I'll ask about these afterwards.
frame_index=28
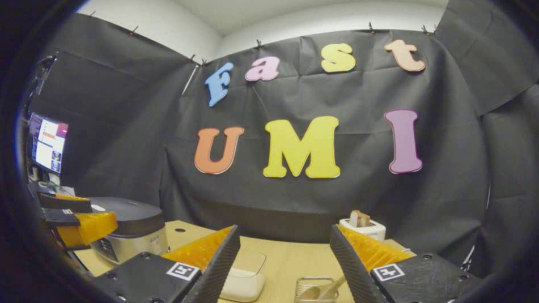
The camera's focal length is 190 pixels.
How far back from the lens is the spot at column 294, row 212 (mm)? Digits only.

758

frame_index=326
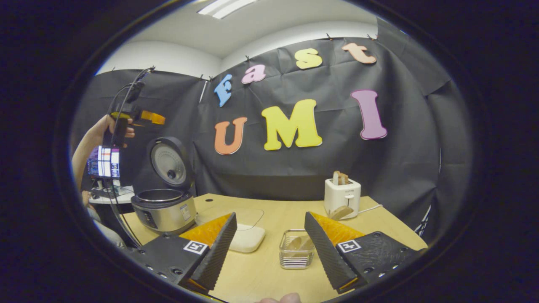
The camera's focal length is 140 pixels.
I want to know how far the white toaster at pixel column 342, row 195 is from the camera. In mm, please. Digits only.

451

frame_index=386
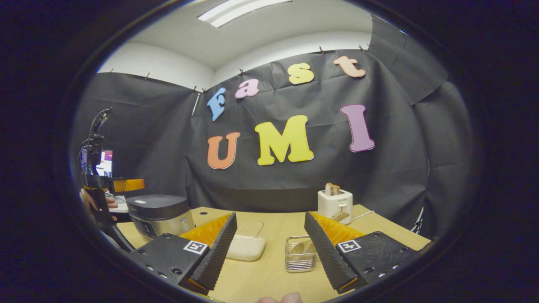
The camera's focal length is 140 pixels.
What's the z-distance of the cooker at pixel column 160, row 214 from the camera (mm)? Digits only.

287

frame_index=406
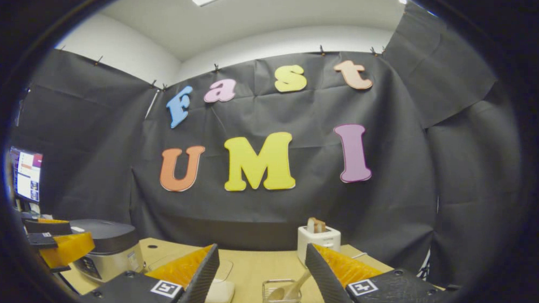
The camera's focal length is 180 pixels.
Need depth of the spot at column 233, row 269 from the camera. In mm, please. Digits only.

496

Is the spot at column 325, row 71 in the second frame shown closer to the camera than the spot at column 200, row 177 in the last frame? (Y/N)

Y.

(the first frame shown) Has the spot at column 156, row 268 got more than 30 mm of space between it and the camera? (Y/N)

Y.

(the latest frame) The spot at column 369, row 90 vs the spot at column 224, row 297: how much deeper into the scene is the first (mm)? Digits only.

611

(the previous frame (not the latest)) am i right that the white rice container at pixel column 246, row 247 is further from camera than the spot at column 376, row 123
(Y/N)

N.

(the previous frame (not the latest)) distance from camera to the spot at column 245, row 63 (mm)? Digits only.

1669

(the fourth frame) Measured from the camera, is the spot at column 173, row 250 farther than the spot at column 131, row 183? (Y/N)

N.

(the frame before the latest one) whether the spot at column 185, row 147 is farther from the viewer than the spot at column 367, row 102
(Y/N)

Y.

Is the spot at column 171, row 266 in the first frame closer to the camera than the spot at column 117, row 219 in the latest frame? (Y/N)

Y.

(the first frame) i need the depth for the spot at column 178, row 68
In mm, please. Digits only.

1366

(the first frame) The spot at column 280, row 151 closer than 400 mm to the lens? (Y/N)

N.

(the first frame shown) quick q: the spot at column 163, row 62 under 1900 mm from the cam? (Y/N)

Y.

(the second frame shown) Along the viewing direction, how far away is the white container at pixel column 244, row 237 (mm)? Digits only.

360

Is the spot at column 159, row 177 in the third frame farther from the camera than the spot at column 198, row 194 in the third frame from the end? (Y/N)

N.

